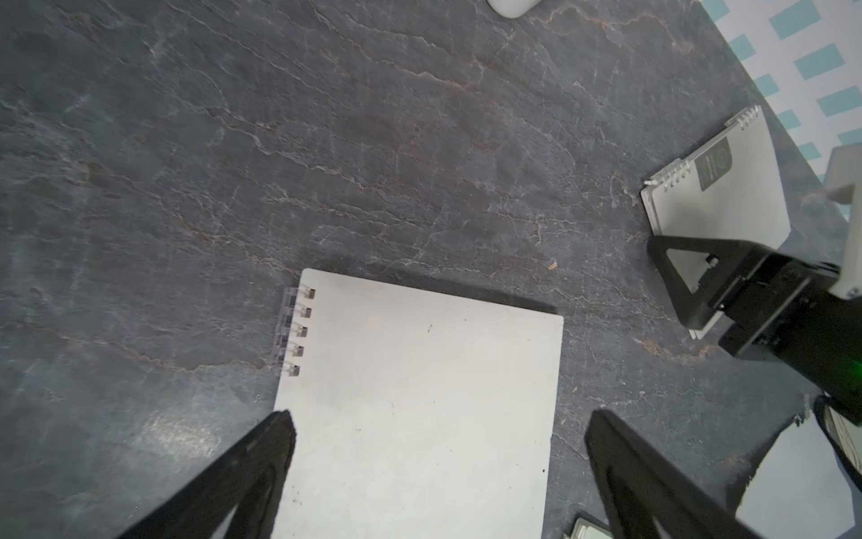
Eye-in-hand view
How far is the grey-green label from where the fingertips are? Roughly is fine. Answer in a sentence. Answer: The gap from the gripper tips to the grey-green label is around 386 millimetres.
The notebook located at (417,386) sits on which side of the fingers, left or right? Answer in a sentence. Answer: Relative to the end effector, the notebook located at (417,386) falls on the left.
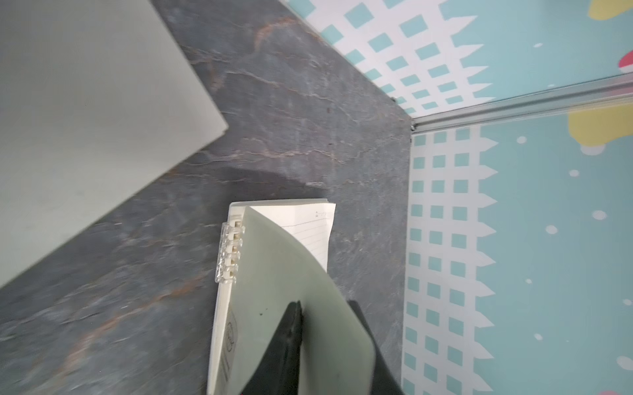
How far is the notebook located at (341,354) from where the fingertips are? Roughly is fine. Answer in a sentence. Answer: The gap from the gripper tips to the notebook located at (341,354) is around 29 millimetres.
